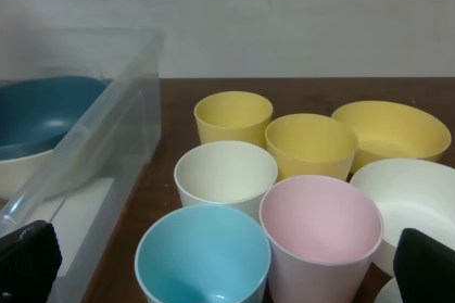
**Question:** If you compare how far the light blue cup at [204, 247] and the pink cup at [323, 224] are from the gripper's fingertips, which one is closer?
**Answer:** the light blue cup

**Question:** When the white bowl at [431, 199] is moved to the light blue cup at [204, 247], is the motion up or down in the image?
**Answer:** down

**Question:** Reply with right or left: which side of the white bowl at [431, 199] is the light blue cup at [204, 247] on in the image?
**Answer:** left

